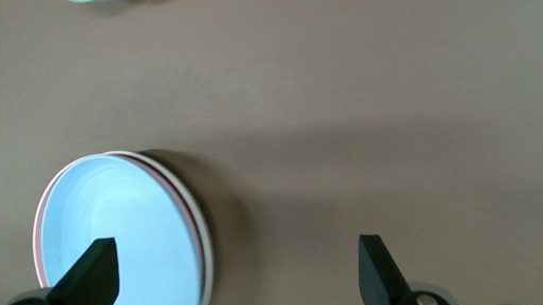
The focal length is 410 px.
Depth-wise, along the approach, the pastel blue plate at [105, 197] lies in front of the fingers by 23 centimetres.
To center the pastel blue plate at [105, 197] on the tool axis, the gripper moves 14 centimetres left and 7 centimetres down.
